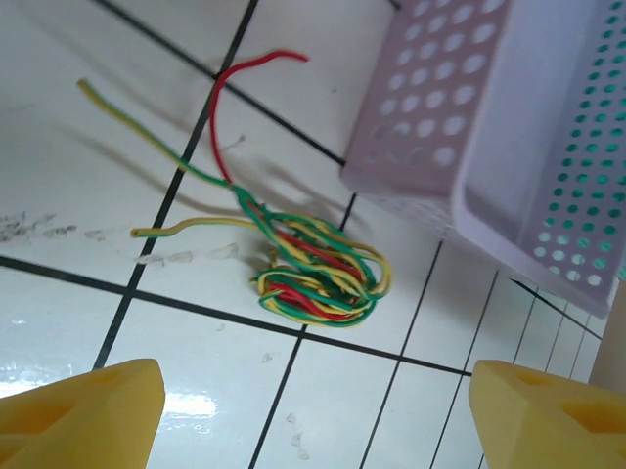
[INFO] the perforated plastic lilac basket located at (487, 139) side relative to gripper (left/right): right
[INFO] remaining stroke from fingertips to the perforated plastic lilac basket located at (487, 139): 10 inches
